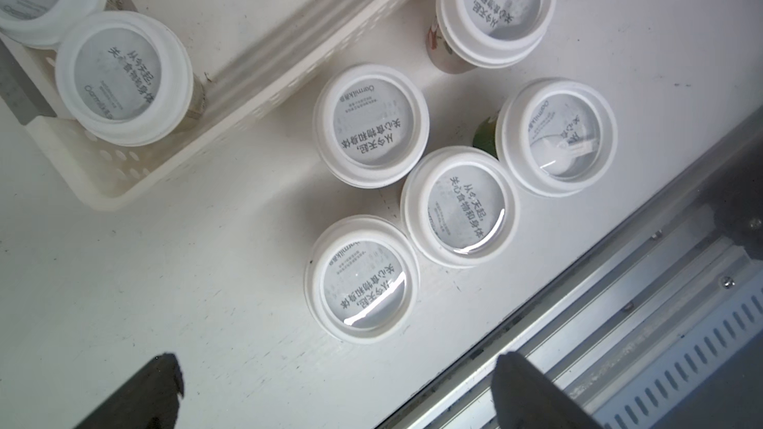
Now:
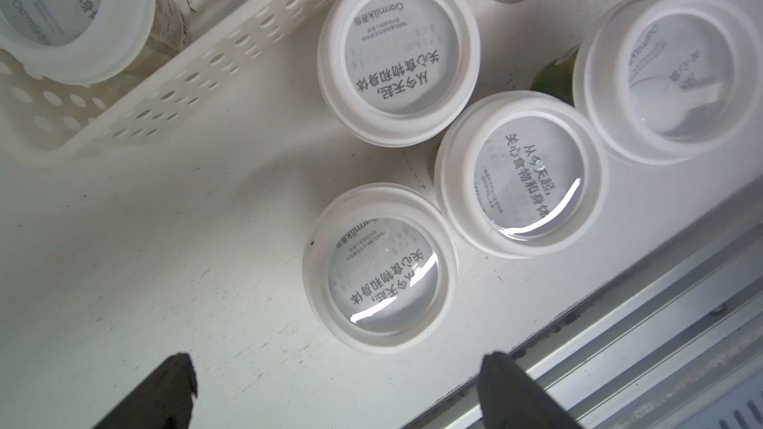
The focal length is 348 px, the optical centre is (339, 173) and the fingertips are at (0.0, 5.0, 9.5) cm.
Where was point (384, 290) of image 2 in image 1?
[365, 296]
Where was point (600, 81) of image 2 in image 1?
[511, 140]
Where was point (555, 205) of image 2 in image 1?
[489, 229]
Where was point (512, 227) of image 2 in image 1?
[459, 246]
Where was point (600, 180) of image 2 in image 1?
[514, 209]
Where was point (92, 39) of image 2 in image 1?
[150, 115]
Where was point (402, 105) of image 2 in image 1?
[375, 158]
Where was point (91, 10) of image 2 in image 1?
[145, 93]
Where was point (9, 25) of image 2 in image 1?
[83, 104]
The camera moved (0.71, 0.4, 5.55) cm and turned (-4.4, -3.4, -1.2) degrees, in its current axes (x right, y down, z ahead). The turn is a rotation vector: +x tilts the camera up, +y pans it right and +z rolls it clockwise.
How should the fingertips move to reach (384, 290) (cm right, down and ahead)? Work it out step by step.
Match in image 1: (365, 296)
Lens distortion: small, but non-square pixels can throw off triangulation
Estimated depth: about 16.2 cm
Right of the camera: about 2.1 cm
Down from the camera: about 5.1 cm
Offset = (right, down, depth) - fingertips = (2.1, 5.1, 16.2) - (0.0, 5.0, 9.5) = (2.1, 0.1, 6.7) cm
Between the fingers? no
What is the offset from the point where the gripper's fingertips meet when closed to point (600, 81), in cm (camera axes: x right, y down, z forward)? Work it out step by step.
Match in image 1: (511, 140)
Lens distortion: small
Corrected for the turn = (511, 140) rotated by (4.4, 3.4, 1.2) degrees = (540, 115)
Disparity in x = 540 - 600 = -60 px
Pixels from centre = 540 - 339 = 201 px
Depth = (focal length * move right - pixels from centre * move ahead) / disparity = (348 * 0.71 - 201 * 5.55) / (-60) = (247.08 - 1115.55) / (-60) = -868.47 / (-60) = 14.5 cm
Right of the camera: about 10.9 cm
Down from the camera: about -3.6 cm
Offset = (right, down, depth) - fingertips = (10.9, -3.6, 14.5) - (0.0, 5.0, 9.5) = (10.9, -8.6, 5.0) cm
Between the fingers? no
